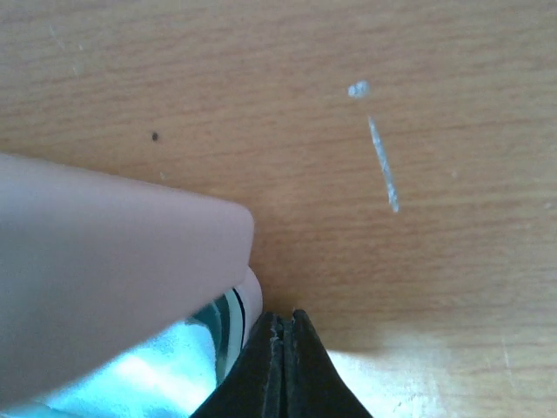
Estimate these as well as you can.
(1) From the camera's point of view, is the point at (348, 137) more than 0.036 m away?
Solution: Yep
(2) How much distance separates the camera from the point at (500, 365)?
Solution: 0.087 m
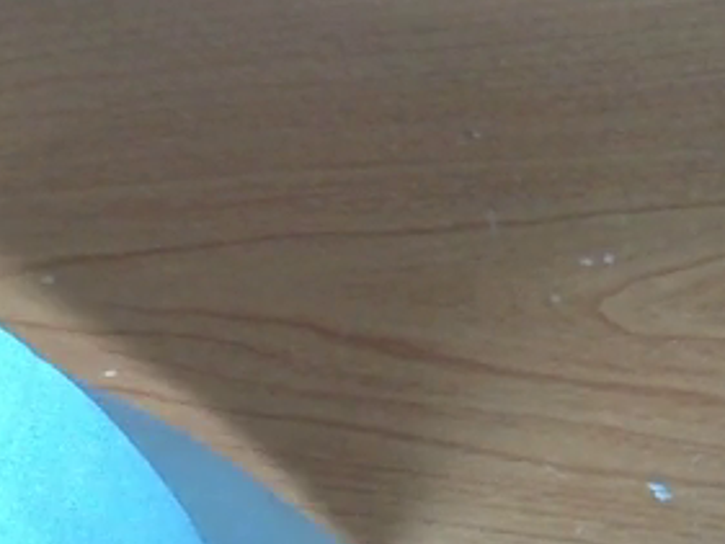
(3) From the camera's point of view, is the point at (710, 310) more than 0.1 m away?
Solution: Yep
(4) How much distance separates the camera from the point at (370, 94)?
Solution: 0.232 m
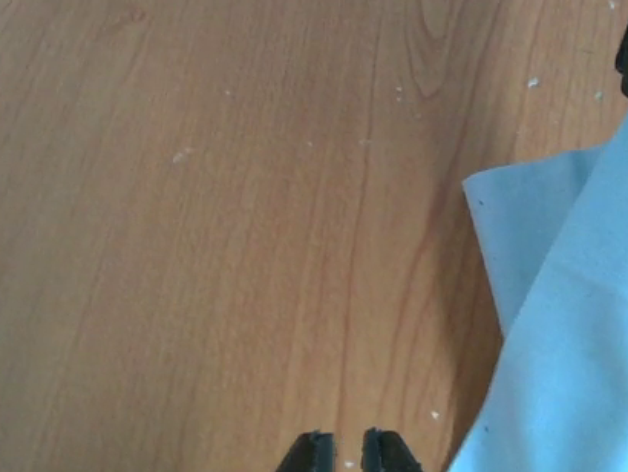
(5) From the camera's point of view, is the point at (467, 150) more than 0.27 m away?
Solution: Nope
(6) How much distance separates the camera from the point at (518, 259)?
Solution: 0.184 m
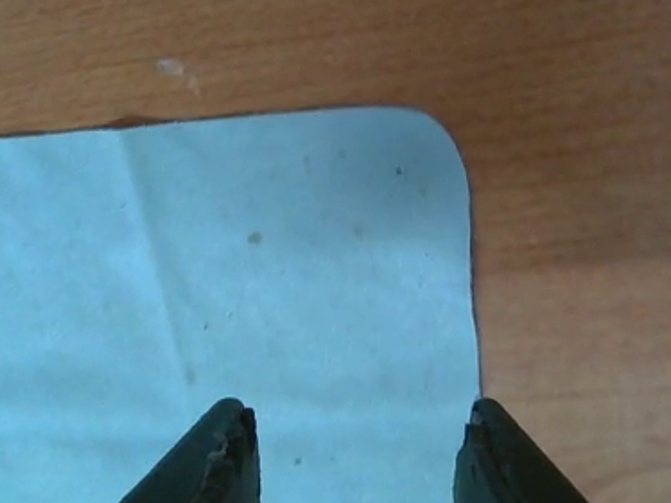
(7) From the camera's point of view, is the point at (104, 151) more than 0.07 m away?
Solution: Yep
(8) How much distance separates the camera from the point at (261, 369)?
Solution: 0.131 m
